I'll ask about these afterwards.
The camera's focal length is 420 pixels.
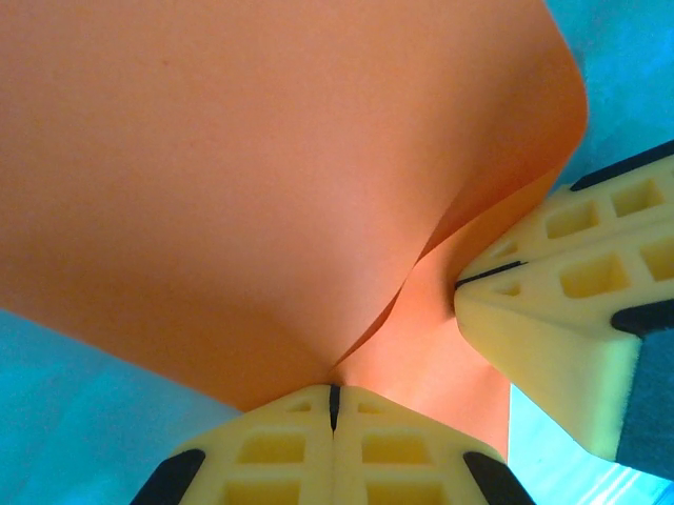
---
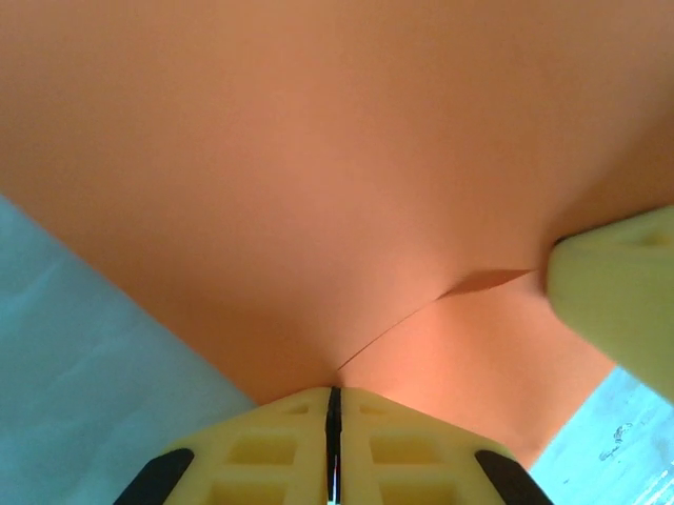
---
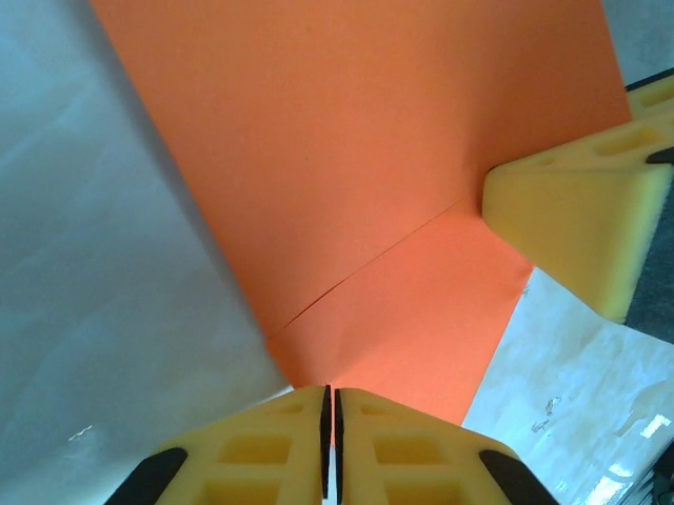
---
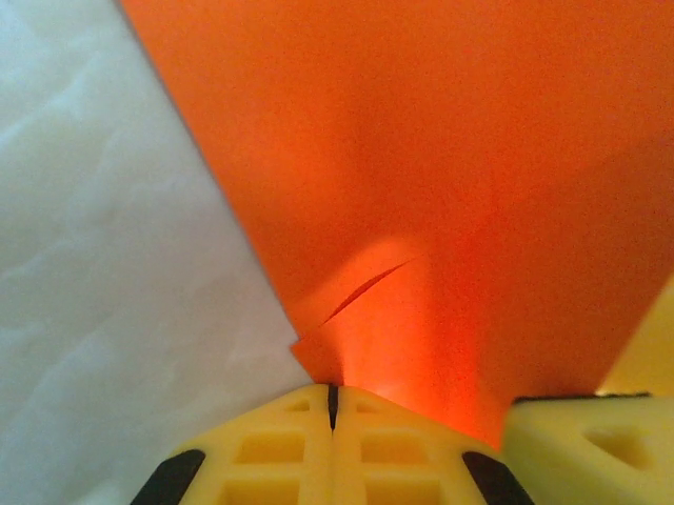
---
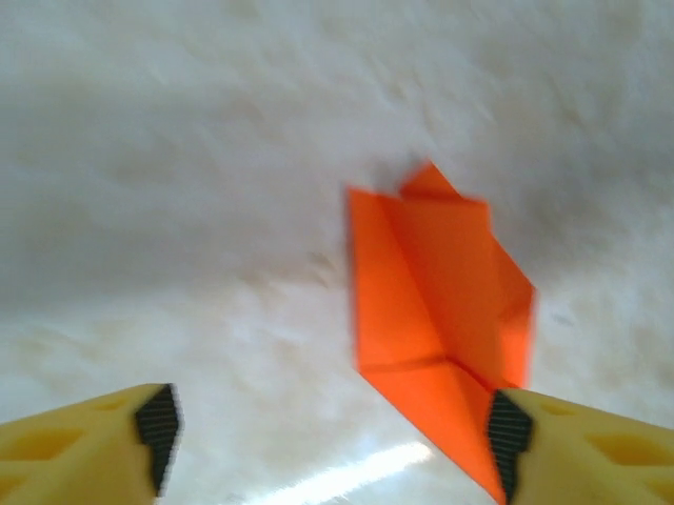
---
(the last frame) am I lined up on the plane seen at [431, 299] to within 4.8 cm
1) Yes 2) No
2

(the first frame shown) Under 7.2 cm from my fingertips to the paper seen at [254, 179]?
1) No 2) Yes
2

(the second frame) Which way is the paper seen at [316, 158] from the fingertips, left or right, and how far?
left: 0.3 cm

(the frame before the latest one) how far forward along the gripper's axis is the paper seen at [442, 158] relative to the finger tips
1.0 cm

